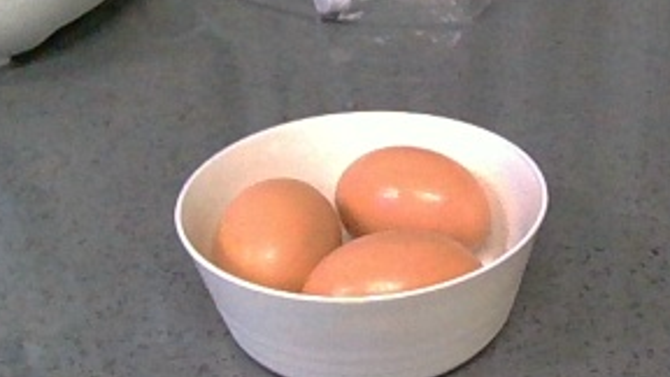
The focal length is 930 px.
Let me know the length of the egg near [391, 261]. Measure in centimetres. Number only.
4.7
